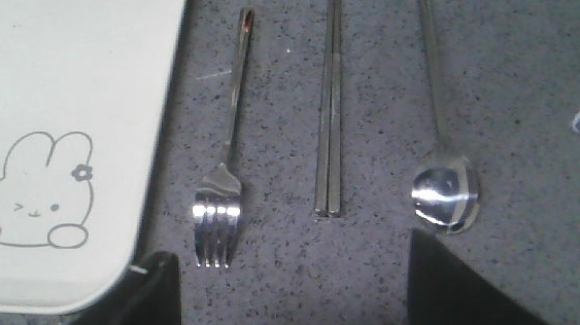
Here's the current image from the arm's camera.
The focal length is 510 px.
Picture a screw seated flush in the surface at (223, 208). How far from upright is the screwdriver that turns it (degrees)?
2
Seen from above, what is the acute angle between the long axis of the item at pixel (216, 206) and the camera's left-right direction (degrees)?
88
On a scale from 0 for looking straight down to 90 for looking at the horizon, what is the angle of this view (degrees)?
30
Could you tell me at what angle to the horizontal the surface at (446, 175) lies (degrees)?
1
